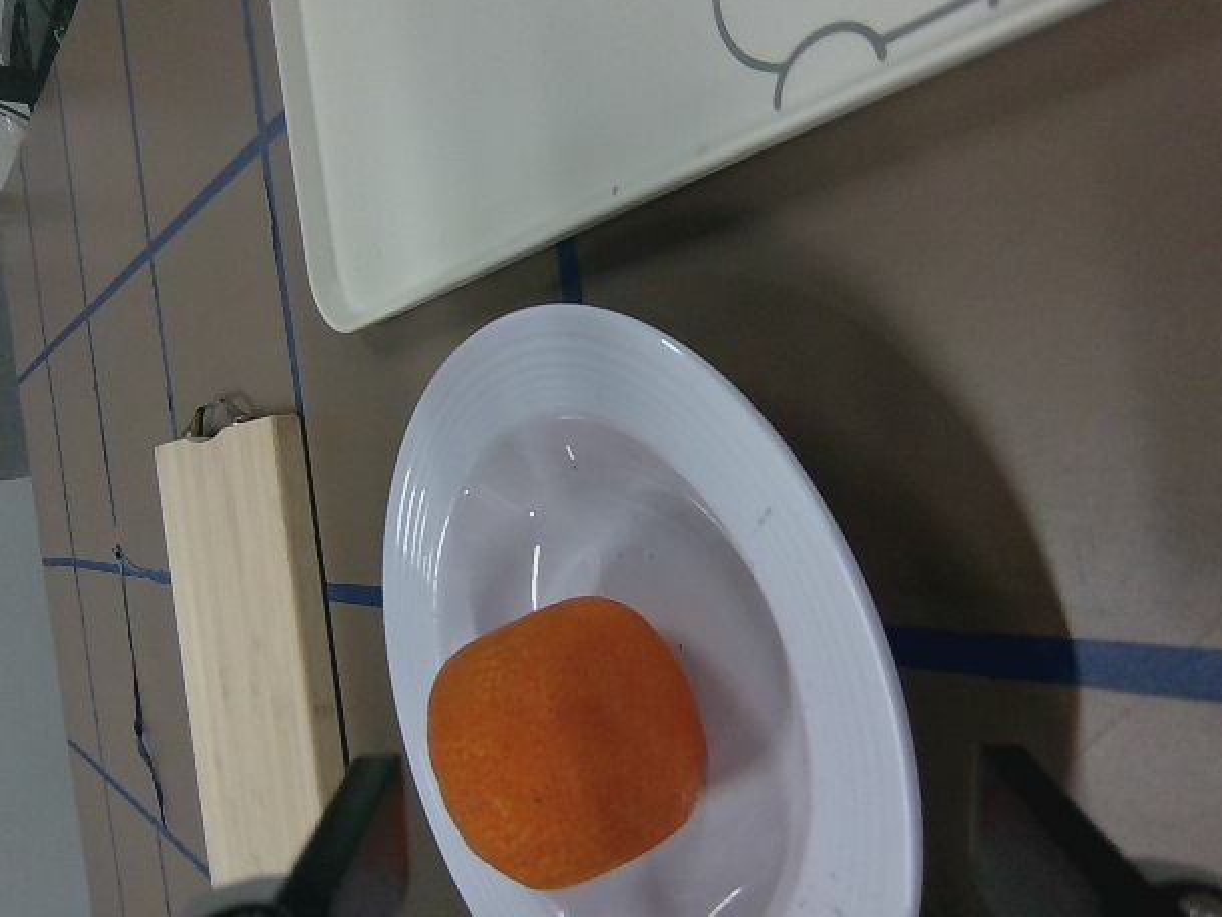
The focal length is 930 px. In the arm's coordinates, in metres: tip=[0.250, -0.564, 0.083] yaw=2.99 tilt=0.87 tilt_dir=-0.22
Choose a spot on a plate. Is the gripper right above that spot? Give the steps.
Plate: at (849, 637)
Spot straight below the gripper: (846, 707)
Offset right in the picture ≈ 0.003 m
Offset up in the picture ≈ 0.016 m
Picture right, in the arm's axes = (cos(yaw), sin(yaw)) = (cos(2.99), sin(2.99)) = (-0.989, 0.151)
Picture up, in the arm's axes = (-sin(yaw), cos(yaw)) = (-0.151, -0.989)
Move = offset right × picture right + offset up × picture up = 0.003 × (-0.989, 0.151) + 0.016 × (-0.151, -0.989) = (-0.005, -0.015) m
New position = tip + move = (0.250, -0.564) + (-0.005, -0.015) = (0.245, -0.579) m
Distance to move = √((-0.005)² + (-0.015)²) = 0.016 m
Lined up (within 0.02 m)? 0.016 < 0.02, so yes
